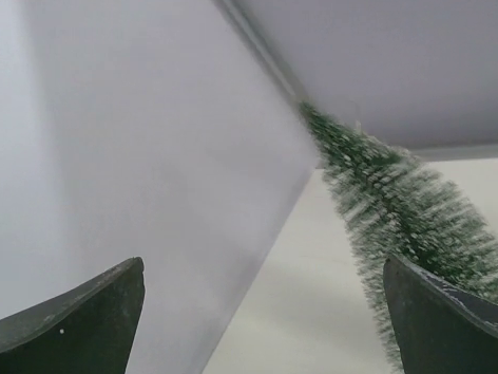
How far must I push the gripper forward so the fingertips line up with the tree at pixel column 397, row 205? 9.0 centimetres
how much do we shift the wrist sideways to center the fingers on the tree at pixel column 397, row 205 right: 8.4 centimetres
